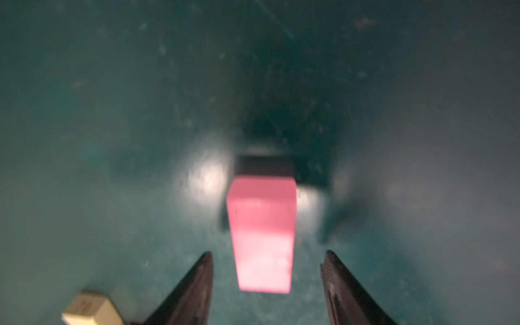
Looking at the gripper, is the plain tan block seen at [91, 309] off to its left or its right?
Left
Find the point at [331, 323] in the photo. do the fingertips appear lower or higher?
Higher
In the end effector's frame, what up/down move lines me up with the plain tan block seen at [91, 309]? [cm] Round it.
8 cm down
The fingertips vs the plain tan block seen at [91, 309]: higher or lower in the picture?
Higher
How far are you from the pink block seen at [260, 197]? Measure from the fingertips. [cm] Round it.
Approx. 4 cm
